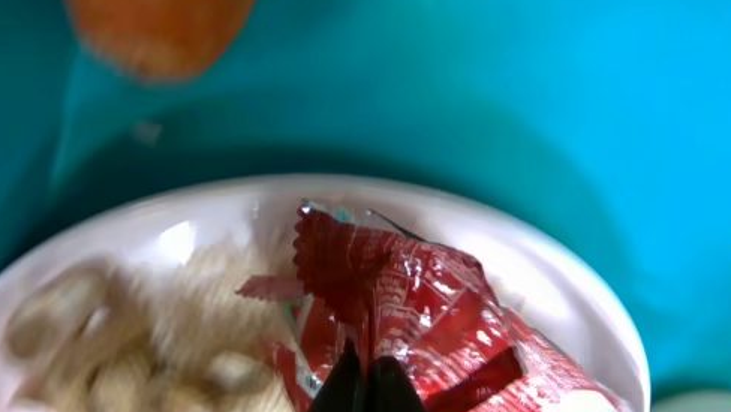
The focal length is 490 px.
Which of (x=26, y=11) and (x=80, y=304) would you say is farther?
(x=80, y=304)

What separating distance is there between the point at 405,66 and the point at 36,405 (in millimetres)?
124

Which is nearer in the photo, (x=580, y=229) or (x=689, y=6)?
(x=689, y=6)

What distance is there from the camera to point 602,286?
5.11 inches

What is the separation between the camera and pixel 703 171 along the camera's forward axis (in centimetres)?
12.0

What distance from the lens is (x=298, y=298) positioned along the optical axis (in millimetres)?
112

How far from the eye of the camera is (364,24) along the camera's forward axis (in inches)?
3.79

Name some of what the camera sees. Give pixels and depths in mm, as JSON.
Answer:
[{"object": "crinkled red wrapper", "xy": [447, 325], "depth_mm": 95}, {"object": "plate", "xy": [571, 300], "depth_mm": 128}]

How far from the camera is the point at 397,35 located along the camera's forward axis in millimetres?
98

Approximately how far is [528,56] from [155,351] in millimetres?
109

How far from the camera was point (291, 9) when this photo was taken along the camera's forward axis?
0.094m

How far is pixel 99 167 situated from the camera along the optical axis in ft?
0.348

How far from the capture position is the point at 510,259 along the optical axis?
121 mm

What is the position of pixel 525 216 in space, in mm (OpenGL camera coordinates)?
(40, -3, -122)

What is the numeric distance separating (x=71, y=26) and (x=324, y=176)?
57 mm

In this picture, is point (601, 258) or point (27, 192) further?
point (601, 258)

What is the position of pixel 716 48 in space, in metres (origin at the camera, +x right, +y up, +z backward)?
(0.077, 0.034, -0.105)
